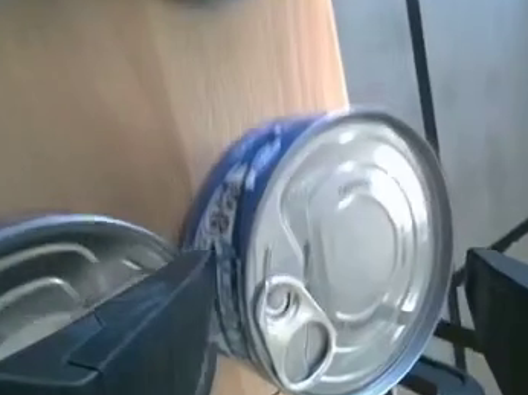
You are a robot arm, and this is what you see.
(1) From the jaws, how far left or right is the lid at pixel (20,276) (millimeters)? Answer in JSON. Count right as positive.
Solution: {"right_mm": -91}
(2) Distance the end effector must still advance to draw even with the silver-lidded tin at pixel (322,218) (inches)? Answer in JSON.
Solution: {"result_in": 1.2}
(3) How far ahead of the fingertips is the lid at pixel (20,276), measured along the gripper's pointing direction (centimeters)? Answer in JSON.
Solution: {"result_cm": 2.7}
